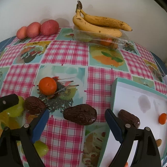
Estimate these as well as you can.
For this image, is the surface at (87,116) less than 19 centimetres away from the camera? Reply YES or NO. YES
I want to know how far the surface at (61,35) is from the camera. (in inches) I'd estimate 10.3 inches.
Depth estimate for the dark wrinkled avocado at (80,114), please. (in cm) It's about 11.3 centimetres away.
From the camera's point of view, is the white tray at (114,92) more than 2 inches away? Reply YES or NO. YES
